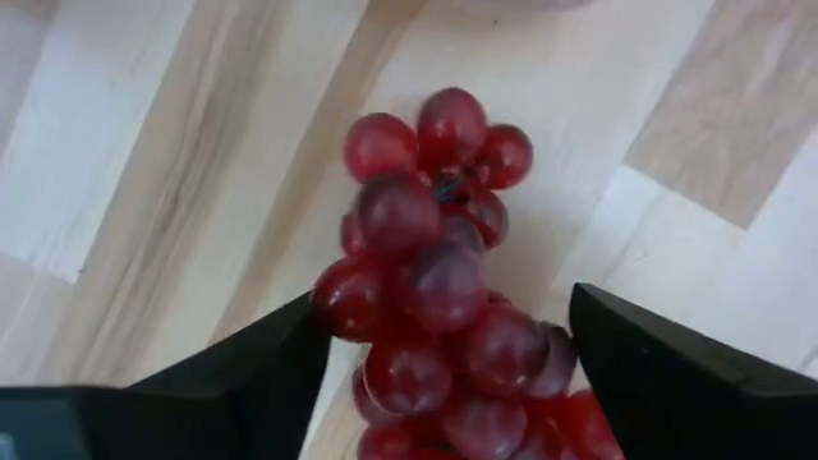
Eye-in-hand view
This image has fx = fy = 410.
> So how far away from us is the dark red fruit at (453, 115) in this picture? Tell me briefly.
Close to 4.0 inches.
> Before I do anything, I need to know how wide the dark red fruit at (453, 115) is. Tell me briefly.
Probably around 0.7 inches.
